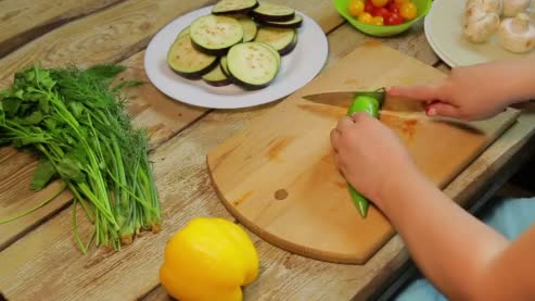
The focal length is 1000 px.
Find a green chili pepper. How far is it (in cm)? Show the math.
Pixel: (373, 111)
Edges: (359, 213), (368, 93)
Size in the image = √((368 - 359)² + (213 - 93)²) = 120 px
Physical size ≈ 12.9 cm
Distance from the camera = focal length × physical size / size in the image = 1000 × 12.9 / 120 = 107.5 cm
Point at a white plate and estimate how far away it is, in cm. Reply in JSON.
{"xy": [489, 49], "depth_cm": 119.4}
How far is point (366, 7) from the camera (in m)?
1.264
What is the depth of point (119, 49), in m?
1.225
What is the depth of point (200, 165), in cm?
107.1
